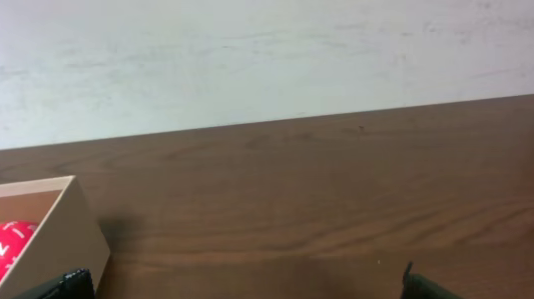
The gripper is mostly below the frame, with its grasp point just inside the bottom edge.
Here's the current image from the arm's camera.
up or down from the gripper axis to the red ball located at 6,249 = down
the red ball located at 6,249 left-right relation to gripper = left
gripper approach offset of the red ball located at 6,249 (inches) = 6
